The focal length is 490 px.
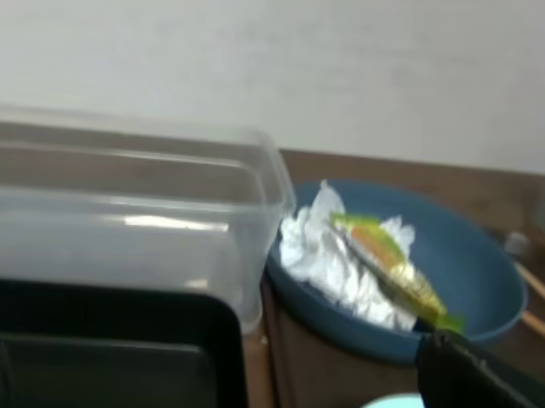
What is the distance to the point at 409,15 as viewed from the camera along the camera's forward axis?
58.2 cm

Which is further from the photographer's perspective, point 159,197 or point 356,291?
point 159,197

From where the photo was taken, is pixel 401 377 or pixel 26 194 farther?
pixel 401 377

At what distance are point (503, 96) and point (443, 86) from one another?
0.274ft

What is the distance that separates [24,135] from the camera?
1.250 ft

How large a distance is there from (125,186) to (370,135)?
0.362 meters

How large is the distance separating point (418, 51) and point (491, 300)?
1.091 feet

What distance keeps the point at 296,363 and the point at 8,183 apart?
28.0 cm

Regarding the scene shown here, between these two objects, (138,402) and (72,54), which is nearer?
(138,402)

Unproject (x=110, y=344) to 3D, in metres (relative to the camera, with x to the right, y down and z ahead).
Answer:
(-0.108, 0.093, 0.316)

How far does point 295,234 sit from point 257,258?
0.094 metres

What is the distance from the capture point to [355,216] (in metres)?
0.438

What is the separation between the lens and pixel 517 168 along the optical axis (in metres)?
0.720

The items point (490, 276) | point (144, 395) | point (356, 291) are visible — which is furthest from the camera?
point (490, 276)

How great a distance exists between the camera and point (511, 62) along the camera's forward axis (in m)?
0.633

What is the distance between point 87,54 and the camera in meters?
0.546

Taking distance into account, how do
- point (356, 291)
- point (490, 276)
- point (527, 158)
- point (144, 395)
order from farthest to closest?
1. point (527, 158)
2. point (490, 276)
3. point (356, 291)
4. point (144, 395)

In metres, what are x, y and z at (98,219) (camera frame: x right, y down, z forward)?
(-0.106, 0.010, 0.286)

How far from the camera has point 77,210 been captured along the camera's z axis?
278mm

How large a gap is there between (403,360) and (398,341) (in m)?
0.025

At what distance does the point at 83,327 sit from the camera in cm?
31.1

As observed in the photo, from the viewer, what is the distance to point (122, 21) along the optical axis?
1.749 ft

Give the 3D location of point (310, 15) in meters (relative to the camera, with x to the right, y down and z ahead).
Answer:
(0.042, -0.218, 0.565)
